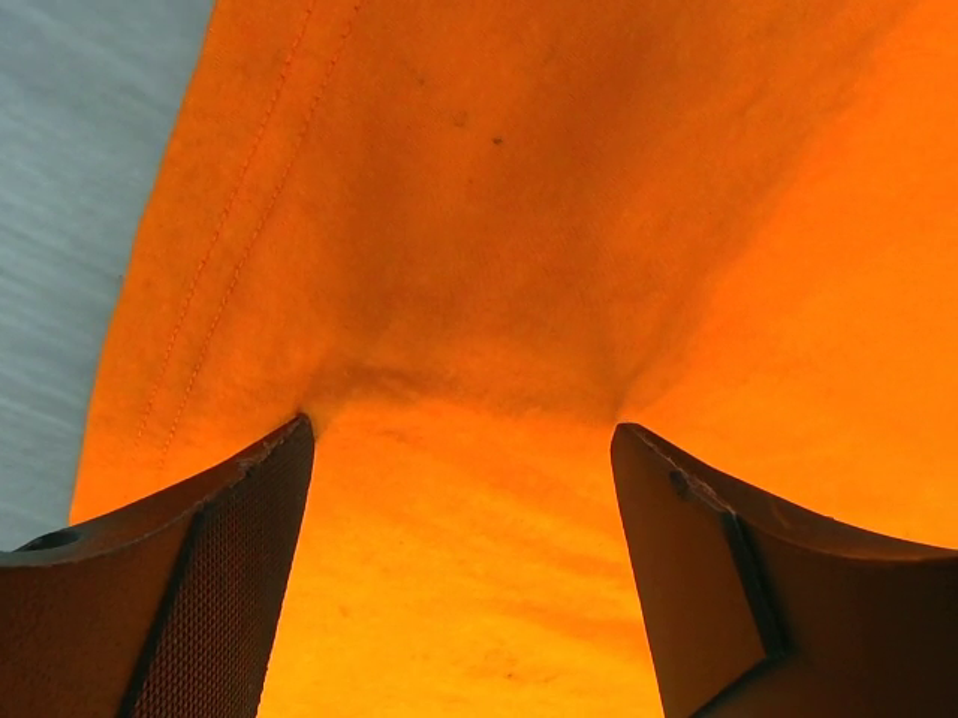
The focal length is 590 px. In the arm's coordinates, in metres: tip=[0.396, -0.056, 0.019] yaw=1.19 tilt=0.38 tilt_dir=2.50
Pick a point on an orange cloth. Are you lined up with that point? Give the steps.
Orange cloth: at (481, 232)
Going straight down, the gripper lands at: (465, 424)
Offset right in the image ≈ 0.003 m
Offset up in the image ≈ 0.051 m
Image right, in the arm's axes = (cos(yaw), sin(yaw)) = (cos(1.19), sin(1.19)) = (0.372, 0.928)
Image up, in the arm's axes = (-sin(yaw), cos(yaw)) = (-0.928, 0.372)
Move = offset right × image right + offset up × image up = 0.003 × (0.372, 0.928) + 0.051 × (-0.928, 0.372) = (-0.046, 0.022) m
Goal = tip + move = (0.396, -0.056) + (-0.046, 0.022) = (0.350, -0.034) m
Distance to move = √((-0.046)² + 0.022²) = 0.051 m
Lined up (within 0.02 m)? 0.051 ≥ 0.02, so no
